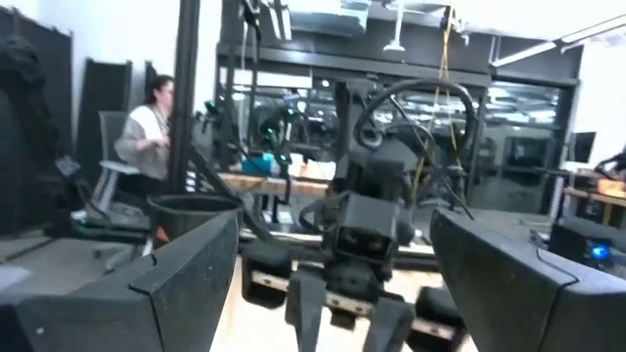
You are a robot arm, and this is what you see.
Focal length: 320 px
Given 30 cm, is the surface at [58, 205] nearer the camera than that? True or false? false
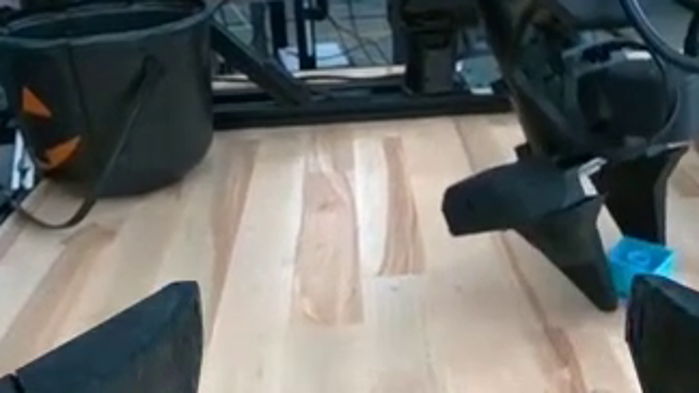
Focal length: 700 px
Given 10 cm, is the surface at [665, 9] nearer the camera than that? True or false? false
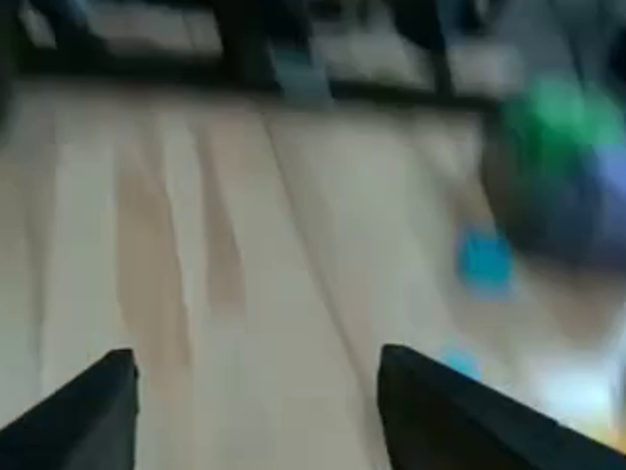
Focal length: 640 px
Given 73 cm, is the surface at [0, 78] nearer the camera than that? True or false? true
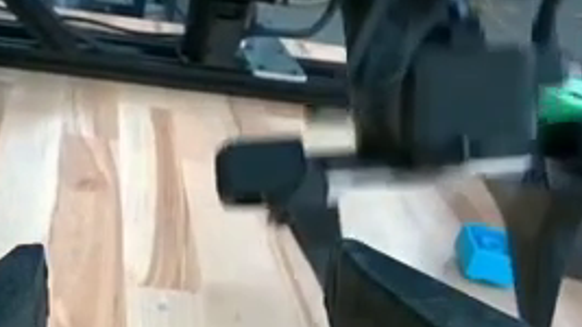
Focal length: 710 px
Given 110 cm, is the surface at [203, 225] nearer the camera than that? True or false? true
